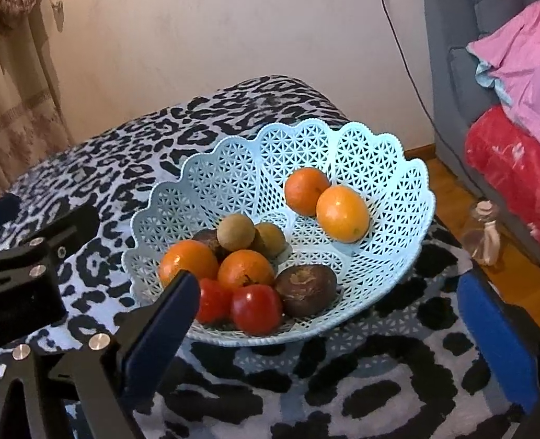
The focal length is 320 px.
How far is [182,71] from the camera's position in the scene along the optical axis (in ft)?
3.920

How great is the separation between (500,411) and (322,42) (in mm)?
1324

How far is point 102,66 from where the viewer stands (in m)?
1.147

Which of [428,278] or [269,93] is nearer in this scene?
[428,278]

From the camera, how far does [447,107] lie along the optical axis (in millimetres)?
1180

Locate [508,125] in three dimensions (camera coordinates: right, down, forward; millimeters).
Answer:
(826, -316, 859)

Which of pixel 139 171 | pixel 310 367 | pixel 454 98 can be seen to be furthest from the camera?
pixel 454 98

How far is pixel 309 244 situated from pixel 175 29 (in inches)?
47.84

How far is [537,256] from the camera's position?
0.802 meters

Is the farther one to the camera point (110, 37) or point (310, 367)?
point (110, 37)

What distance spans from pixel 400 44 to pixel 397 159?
1.245 metres

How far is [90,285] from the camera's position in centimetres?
27.7

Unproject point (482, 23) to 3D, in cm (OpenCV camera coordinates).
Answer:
(83.6, -78.9, 90.8)

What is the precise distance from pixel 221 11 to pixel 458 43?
98.1cm

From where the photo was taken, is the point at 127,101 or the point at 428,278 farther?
the point at 127,101

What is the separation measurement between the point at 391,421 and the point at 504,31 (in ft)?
4.370

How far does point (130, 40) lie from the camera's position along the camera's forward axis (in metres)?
1.098

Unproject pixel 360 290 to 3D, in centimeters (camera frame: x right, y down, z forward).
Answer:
(5.4, 4.4, 18.8)

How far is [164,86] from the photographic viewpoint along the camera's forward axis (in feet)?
4.018

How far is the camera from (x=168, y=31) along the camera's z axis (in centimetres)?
109.2

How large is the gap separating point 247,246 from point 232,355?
0.075 metres

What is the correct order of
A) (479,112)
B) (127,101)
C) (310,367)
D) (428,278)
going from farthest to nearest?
1. (127,101)
2. (479,112)
3. (428,278)
4. (310,367)

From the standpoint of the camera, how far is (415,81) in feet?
4.087
